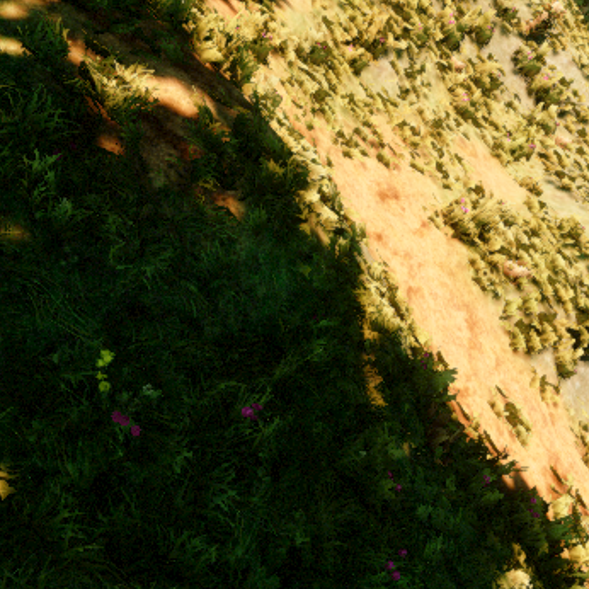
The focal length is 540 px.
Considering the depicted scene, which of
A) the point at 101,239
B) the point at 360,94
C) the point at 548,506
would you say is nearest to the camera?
the point at 101,239

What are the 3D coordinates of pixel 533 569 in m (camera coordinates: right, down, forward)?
(2.31, 2.72, 5.48)

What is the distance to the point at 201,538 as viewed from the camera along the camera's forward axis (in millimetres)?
2206

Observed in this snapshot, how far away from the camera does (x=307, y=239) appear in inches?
156

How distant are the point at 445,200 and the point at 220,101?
5764 mm

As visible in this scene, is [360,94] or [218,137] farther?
[360,94]

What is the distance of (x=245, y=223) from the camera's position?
3.28 metres

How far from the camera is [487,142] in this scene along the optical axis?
434 inches

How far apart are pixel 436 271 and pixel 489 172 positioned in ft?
11.2

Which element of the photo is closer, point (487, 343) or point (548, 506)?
point (548, 506)

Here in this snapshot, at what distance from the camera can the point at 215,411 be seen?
8.69ft

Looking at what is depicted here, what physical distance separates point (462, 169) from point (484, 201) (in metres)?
0.66

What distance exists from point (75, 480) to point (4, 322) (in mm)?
787

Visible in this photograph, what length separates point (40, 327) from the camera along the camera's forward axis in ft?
7.60

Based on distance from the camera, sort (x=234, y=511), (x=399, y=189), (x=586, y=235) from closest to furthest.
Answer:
(x=234, y=511)
(x=399, y=189)
(x=586, y=235)

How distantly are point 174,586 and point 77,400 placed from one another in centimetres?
89

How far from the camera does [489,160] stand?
35.2 feet

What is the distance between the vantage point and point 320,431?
3.15 metres

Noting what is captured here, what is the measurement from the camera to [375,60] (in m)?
9.72

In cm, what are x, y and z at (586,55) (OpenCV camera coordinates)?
(640, -524, 1453)

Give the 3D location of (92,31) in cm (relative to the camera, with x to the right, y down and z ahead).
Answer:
(-137, -174, 374)

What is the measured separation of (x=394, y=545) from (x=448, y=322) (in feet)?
14.6
